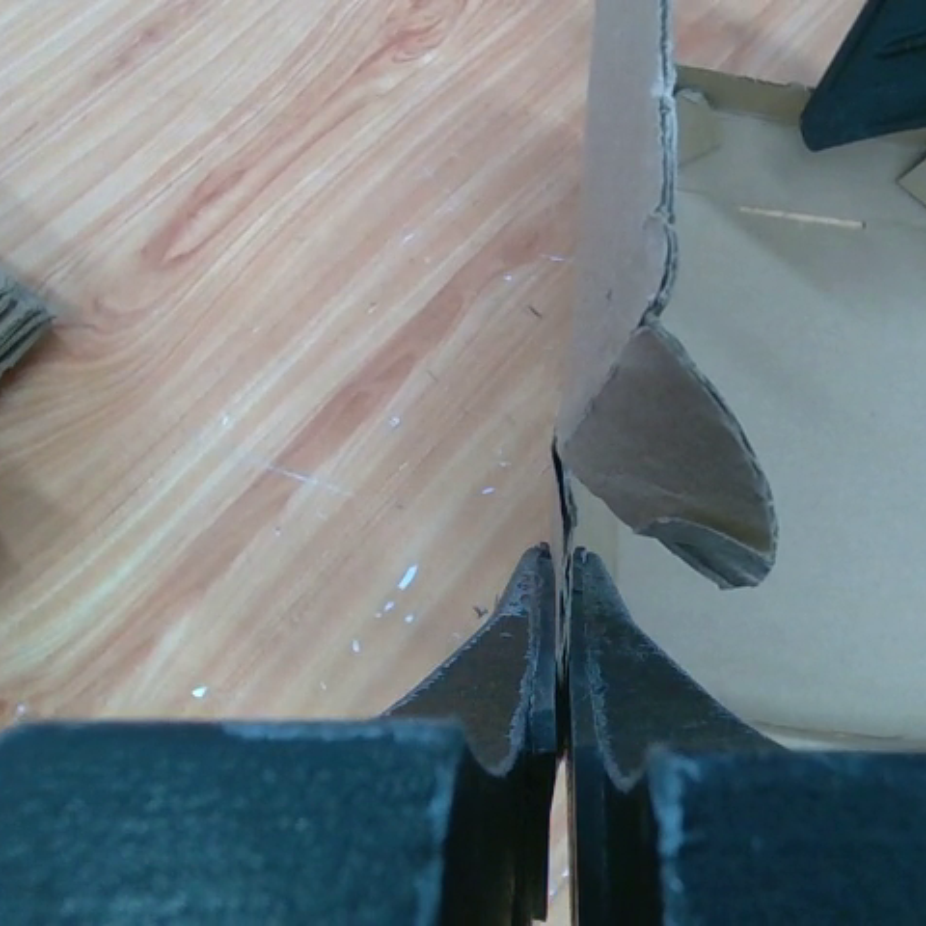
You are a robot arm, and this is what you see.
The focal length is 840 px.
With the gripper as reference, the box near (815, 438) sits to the right.
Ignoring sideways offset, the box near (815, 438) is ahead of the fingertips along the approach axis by 4 in.
